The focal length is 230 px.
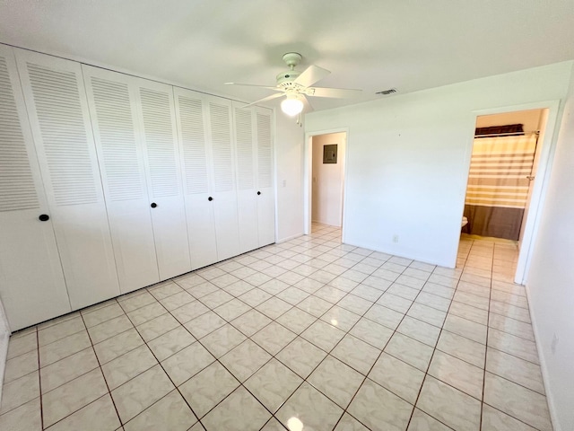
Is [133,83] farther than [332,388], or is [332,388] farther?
[133,83]

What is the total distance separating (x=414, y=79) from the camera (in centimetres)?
255

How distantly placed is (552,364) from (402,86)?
2835mm

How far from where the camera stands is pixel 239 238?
11.7 ft

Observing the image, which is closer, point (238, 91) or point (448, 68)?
point (448, 68)

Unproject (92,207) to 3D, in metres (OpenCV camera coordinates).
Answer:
(-1.86, -0.07, 2.19)

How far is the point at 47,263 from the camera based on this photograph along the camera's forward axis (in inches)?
79.4

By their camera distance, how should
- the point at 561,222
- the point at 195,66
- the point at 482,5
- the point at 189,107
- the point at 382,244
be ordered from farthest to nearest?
the point at 382,244 > the point at 189,107 > the point at 195,66 > the point at 561,222 > the point at 482,5

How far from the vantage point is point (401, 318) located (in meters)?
2.11

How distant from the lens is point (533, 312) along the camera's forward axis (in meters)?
2.06

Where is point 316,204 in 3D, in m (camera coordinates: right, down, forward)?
(0.72, -0.28, 5.67)

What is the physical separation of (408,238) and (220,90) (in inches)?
129

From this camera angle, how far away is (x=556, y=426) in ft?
3.90

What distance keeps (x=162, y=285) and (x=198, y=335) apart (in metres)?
1.10

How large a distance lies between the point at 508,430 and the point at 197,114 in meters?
3.65

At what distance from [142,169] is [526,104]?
4086 mm

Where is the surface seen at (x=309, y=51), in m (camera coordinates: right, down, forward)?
(0.19, -1.36, 1.90)

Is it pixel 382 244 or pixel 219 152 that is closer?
pixel 219 152

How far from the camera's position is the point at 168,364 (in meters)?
1.64

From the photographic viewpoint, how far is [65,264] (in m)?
2.11

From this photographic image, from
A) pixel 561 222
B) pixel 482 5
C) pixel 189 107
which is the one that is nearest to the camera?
pixel 482 5

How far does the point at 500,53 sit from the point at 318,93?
62.5 inches

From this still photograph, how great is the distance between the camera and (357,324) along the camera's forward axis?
6.66 feet
